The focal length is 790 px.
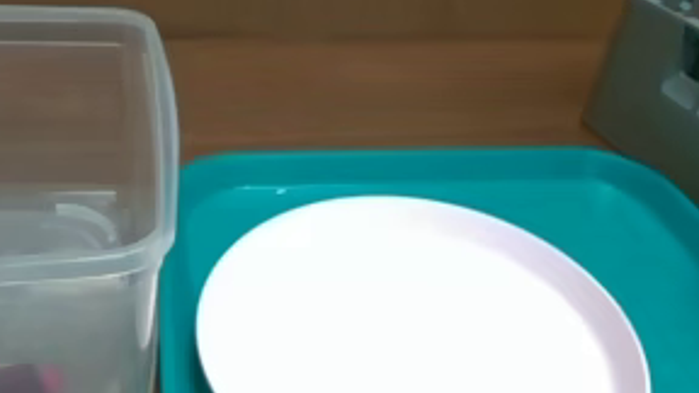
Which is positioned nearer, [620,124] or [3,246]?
[3,246]

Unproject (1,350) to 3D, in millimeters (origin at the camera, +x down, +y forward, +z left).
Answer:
(42, 221, 97)

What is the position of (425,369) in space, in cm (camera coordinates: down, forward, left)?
(7.2, 33.5, -3.2)

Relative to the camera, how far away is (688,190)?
486 mm

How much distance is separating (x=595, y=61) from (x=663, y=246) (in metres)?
0.267

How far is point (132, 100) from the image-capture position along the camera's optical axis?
351 mm

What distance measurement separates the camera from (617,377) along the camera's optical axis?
0.334 metres

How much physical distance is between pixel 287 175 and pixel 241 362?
0.146 meters

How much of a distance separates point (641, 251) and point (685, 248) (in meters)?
0.028

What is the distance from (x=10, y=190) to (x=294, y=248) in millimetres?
146

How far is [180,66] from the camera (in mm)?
559

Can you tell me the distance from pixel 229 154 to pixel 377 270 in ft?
0.455

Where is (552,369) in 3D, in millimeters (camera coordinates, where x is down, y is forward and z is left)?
(74, 343, -87)

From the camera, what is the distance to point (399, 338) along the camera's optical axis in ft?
1.140

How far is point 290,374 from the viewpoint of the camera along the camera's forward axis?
1.056 feet

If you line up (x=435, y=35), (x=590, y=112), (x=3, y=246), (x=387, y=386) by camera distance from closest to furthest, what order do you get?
(x=387, y=386) < (x=3, y=246) < (x=590, y=112) < (x=435, y=35)

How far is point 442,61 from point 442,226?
0.253m

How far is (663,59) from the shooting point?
49.4 centimetres

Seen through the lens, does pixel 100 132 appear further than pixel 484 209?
No

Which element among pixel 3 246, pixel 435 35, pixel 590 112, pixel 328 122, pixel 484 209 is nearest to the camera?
pixel 3 246

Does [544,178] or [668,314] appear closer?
[668,314]

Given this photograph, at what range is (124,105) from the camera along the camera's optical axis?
1.214 feet

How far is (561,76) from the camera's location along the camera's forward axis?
62.5 centimetres
